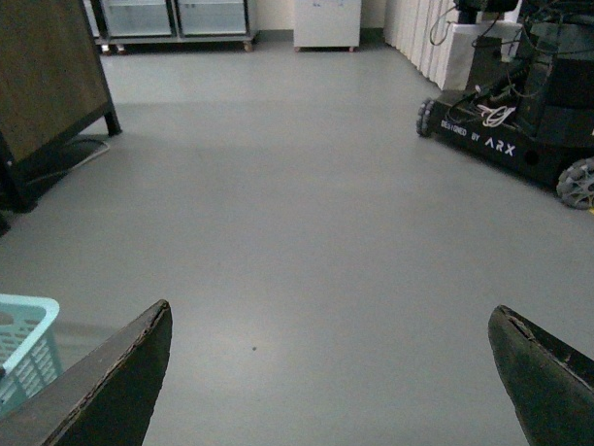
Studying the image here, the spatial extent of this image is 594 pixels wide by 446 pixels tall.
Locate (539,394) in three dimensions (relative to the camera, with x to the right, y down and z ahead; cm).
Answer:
(5.2, 3.6, 8.1)

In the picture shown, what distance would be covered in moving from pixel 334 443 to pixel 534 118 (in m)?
0.966

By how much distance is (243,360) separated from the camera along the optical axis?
696mm

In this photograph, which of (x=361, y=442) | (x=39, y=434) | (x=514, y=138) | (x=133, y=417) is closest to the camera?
(x=39, y=434)

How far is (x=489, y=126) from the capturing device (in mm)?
1231

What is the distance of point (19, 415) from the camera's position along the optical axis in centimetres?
6.1

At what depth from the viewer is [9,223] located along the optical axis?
1.097 meters

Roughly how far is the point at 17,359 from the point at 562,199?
4.144 feet

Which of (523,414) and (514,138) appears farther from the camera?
(514,138)

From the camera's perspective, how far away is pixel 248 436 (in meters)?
0.582

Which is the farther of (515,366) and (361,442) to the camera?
(361,442)

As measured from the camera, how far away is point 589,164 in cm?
99.8

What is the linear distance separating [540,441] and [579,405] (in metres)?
0.017

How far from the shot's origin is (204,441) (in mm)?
575

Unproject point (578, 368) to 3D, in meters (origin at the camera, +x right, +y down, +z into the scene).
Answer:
(0.055, 0.028, 0.074)

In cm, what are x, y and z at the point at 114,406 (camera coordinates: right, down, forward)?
(-3.5, 3.5, 7.3)

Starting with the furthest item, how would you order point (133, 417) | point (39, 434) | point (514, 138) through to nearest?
point (514, 138) > point (133, 417) > point (39, 434)

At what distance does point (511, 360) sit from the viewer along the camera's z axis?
0.090m

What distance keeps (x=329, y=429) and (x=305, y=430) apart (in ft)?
0.123

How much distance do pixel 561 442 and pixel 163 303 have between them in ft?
0.307

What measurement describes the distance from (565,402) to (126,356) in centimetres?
8.7

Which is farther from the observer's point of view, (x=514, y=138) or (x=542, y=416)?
(x=514, y=138)

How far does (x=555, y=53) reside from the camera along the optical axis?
952mm
